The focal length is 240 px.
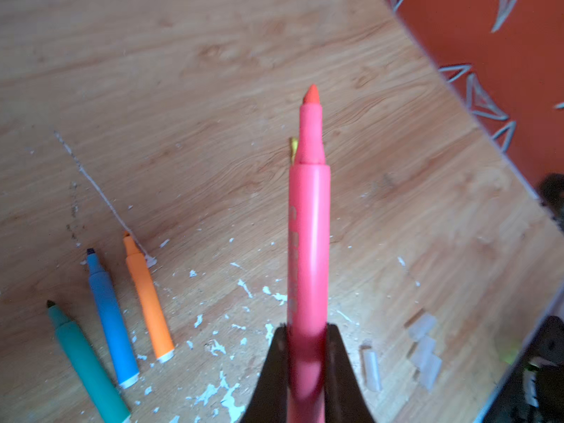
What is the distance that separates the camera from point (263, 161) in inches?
12.27

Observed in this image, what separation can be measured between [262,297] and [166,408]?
12.0 cm

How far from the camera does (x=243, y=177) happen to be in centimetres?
30.1

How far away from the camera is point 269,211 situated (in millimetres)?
295

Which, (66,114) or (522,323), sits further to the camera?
(522,323)

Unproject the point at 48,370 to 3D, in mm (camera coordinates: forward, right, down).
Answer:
(229, -200, 127)

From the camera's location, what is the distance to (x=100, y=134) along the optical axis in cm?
28.8

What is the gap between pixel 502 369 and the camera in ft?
0.944

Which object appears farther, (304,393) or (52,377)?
(52,377)

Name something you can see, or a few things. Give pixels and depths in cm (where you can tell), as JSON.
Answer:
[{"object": "yellow felt-tip pen", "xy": [292, 148]}, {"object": "teal felt-tip pen", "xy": [86, 363], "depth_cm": 22.3}]

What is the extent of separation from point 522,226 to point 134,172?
565 mm

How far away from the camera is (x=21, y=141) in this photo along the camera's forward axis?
273 mm

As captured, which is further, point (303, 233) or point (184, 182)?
point (184, 182)

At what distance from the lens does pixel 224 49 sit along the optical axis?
0.347m

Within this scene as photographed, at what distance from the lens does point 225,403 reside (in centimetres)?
24.0

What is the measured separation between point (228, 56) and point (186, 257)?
0.269 meters

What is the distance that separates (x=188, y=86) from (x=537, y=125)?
59.5cm

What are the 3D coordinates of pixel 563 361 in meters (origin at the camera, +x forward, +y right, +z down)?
(0.295, 0.381, 0.190)
